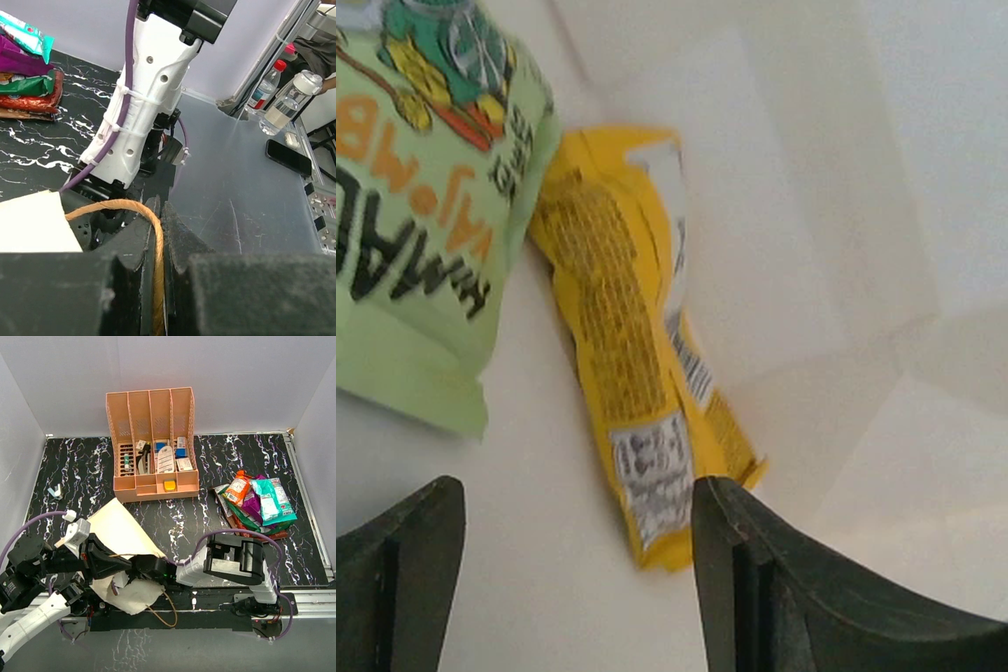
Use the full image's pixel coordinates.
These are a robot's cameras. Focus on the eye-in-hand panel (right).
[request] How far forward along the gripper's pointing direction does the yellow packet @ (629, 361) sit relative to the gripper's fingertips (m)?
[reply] about 0.04 m
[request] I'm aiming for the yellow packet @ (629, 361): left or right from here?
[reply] right
